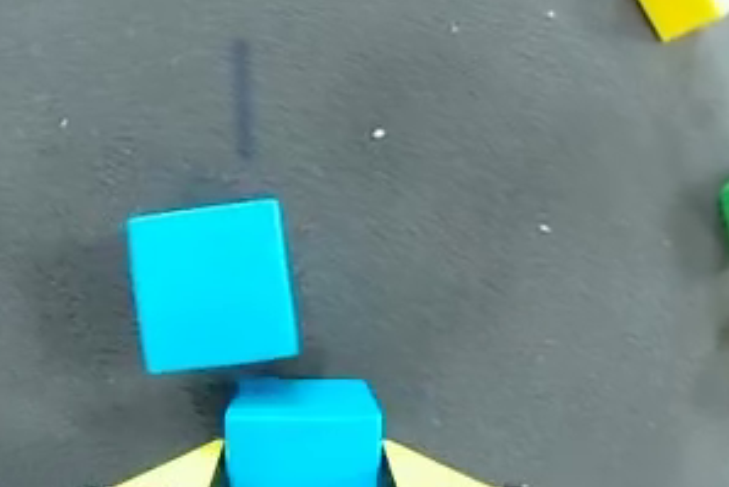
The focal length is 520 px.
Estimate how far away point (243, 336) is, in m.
0.095
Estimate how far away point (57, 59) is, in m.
0.120
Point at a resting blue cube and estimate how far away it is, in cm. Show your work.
Position in the image: (211, 282)
Edges: (201, 206), (223, 366)
Size in the image = √((223 − 201)² + (366 − 206)²) = 162 px
Physical size ≈ 3.0 cm
Distance = focal length × physical size / size in the image = 520 × 3.0 / 162 = 9.6 cm
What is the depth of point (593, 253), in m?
0.132
